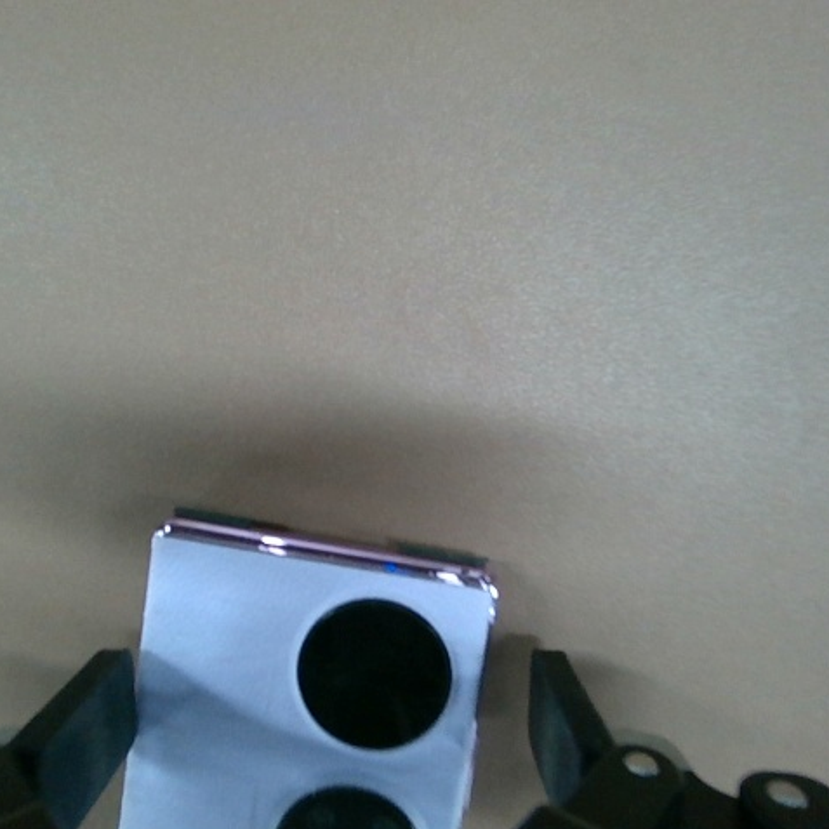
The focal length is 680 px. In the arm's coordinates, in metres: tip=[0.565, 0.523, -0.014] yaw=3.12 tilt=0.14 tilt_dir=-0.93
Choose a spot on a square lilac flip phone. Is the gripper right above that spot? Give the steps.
Square lilac flip phone: at (223, 661)
Where the gripper would land: (338, 664)
Offset right in the image ≈ -0.021 m
Offset up in the image ≈ 0.009 m
Image right, in the arm's axes = (cos(yaw), sin(yaw)) = (cos(3.12), sin(3.12)) = (-1.000, 0.022)
Image up, in the arm's axes = (-sin(yaw), cos(yaw)) = (-0.022, -1.000)
Move = offset right * image right + offset up * image up = -0.021 * (-1.000, 0.022) + 0.009 * (-0.022, -1.000) = (0.021, -0.009) m
Target = tip + move = (0.565, 0.523) + (0.021, -0.009) = (0.586, 0.514) m
Distance to move = sqrt(0.021^2 + (-0.009)^2) = 0.023 m
Lined up (within 0.02 m)? 0.023 >= 0.02, so no
